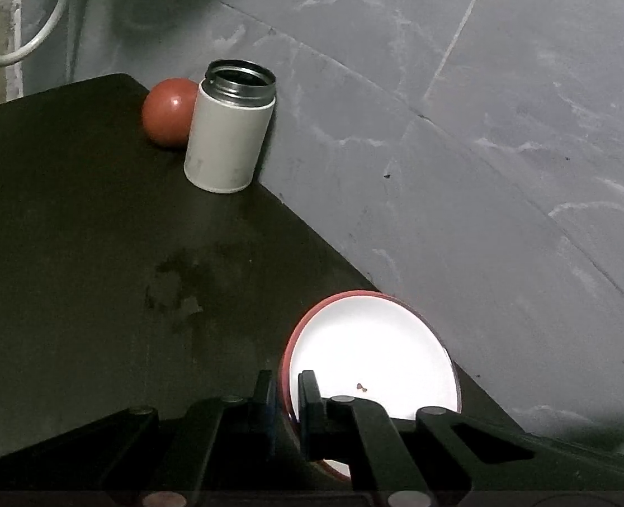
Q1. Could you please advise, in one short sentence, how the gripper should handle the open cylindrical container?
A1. Please grip it gently around the body and keep it upright, as it may hold something.

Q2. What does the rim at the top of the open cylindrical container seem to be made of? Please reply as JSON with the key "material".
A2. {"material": "metal"}

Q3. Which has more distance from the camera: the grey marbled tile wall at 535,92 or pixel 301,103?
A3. It would be pixel 301,103.

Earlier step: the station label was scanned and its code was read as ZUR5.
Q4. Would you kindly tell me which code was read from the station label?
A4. ZUR5

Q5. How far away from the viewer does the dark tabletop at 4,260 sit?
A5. It's 24.6 centimeters away.

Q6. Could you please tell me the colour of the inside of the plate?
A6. White, with small reddish marks

